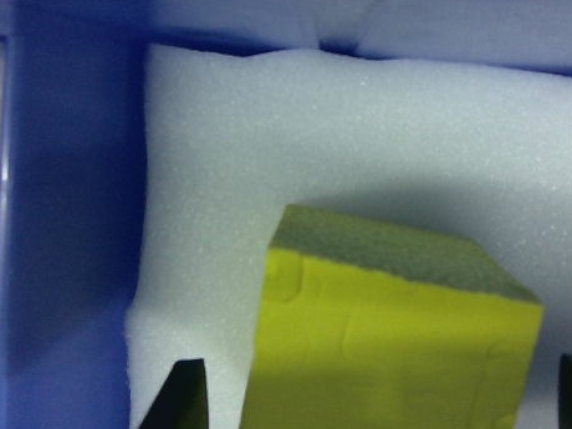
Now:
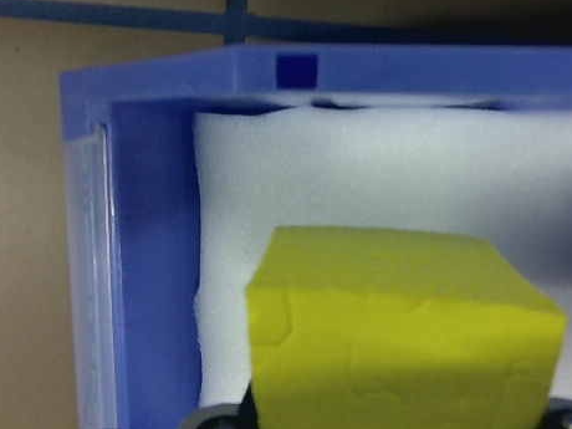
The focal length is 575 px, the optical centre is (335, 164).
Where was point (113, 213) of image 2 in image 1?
[5, 176]
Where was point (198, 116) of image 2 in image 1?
[154, 48]
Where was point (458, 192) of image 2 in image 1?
[512, 185]
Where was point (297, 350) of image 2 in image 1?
moved
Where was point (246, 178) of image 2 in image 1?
[217, 143]
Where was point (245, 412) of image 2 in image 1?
on the gripper
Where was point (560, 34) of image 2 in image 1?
out of view
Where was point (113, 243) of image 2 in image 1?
[1, 224]
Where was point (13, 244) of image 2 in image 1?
out of view
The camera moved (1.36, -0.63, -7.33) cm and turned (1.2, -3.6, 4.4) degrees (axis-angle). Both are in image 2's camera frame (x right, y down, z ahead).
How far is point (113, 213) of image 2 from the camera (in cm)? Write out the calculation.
Same point in image 1: (5, 176)
Lens distortion: small
Corrected for the turn = (5, 176) rotated by (-1.2, 3.6, -4.4) degrees = (53, 211)
Shift in x = 53 - 113 = -60 px
Pixels from centre = 53 - 335 = -282 px
Depth = (focal length * move right - pixels from centre * move ahead) / shift = (575 * 1.36 - (-282) * (-7.33)) / (-60) = (782 - 2067.06) / (-60) = -1285.06 / (-60) = 21.4 cm
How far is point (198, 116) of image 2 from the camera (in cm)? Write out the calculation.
Same point in image 1: (154, 48)
Lens distortion: small
Corrected for the turn = (154, 48) rotated by (-1.2, 3.6, -4.4) degrees = (186, 75)
Shift in y = 75 - 116 = -41 px
Pixels from centre = 75 - 164 = -89 px
Depth = (focal length * move down - pixels from centre * move ahead) / shift = (575 * (-0.63) - (-89) * (-7.33)) / (-41) = (-362.25 - 652.37) / (-41) = -1014.62 / (-41) = 24.7 cm
